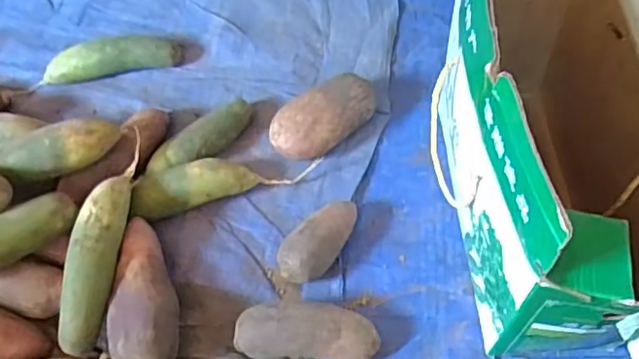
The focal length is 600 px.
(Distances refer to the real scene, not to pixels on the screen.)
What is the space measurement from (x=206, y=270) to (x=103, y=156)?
0.19m

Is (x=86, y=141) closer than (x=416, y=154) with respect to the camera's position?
Yes

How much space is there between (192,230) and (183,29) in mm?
329

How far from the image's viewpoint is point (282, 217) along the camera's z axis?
76.4cm

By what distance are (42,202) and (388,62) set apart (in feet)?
1.60

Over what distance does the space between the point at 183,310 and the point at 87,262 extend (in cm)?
12.7

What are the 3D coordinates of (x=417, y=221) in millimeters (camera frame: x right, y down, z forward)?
(123, 53, 751)

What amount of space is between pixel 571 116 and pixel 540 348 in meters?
0.27

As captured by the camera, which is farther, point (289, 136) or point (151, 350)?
point (289, 136)

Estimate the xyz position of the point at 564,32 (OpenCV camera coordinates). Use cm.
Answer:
(28.0, -16.8, 68.0)

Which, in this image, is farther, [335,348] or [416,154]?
[416,154]

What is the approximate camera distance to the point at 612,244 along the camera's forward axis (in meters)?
0.46

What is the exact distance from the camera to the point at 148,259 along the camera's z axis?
692 mm

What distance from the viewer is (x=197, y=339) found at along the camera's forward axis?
699 millimetres

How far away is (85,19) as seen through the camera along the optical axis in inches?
36.50

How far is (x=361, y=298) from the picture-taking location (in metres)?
0.71

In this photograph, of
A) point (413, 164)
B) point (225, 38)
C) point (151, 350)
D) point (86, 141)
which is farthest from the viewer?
point (225, 38)

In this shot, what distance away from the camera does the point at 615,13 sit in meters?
0.56

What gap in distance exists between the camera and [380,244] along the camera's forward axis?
740mm

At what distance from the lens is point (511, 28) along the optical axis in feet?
2.29

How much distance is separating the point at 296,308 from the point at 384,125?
28.4 centimetres

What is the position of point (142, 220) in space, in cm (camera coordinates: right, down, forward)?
(-21.5, 5.0, 72.4)

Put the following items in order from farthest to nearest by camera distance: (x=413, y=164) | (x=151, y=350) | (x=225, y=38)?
(x=225, y=38), (x=413, y=164), (x=151, y=350)
